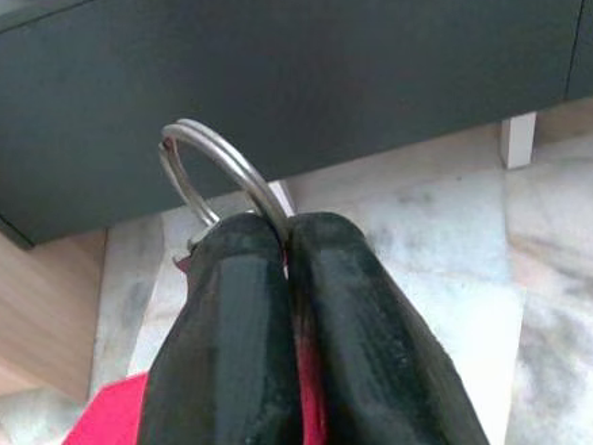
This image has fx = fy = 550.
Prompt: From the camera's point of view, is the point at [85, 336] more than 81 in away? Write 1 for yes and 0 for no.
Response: 0

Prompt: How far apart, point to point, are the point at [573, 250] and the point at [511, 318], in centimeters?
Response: The direct distance between the point at [573, 250] and the point at [511, 318] works out to 14.3 cm.

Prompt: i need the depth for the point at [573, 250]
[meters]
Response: The point at [573, 250] lies at roughly 0.817 m from the camera.

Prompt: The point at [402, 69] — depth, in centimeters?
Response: From where the picture was taken, the point at [402, 69] is about 61.8 cm away.

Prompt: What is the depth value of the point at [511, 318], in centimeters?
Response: The point at [511, 318] is at a depth of 78.4 cm.

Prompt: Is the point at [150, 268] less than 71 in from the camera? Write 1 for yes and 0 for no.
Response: 1

